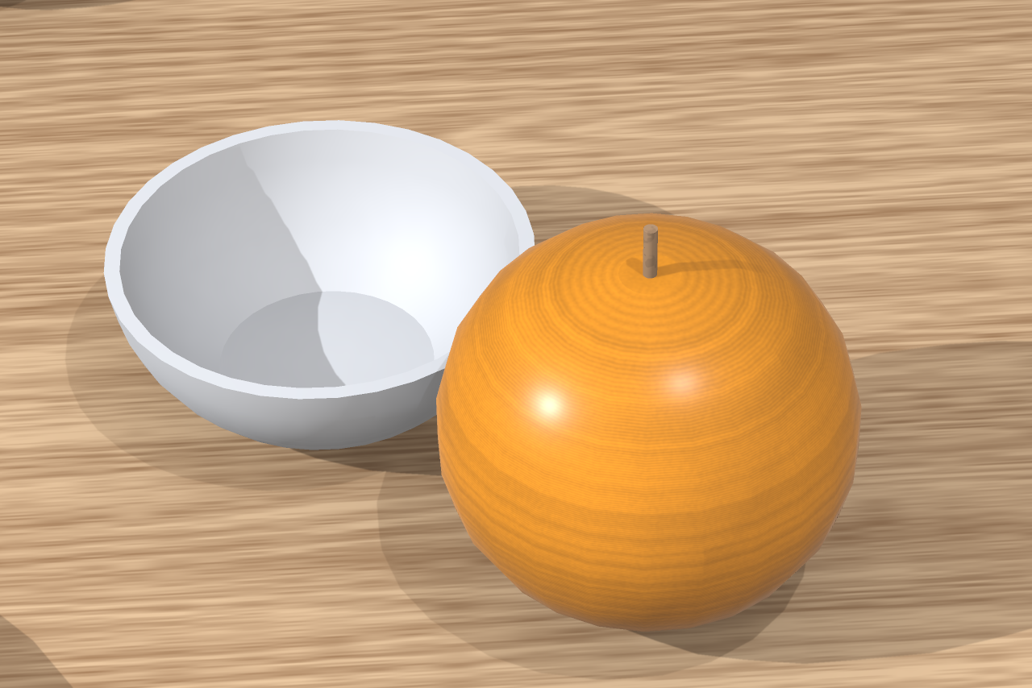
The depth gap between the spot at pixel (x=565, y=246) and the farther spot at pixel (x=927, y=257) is 9.9 cm.
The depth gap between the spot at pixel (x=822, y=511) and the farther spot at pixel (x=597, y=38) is 16.2 cm.
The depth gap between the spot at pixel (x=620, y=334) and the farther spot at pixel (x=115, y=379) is 9.5 cm.
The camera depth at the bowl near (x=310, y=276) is 72.9 cm.
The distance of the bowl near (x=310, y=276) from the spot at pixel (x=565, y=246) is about 10.1 cm.
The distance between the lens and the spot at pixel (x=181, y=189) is 71.6 cm.
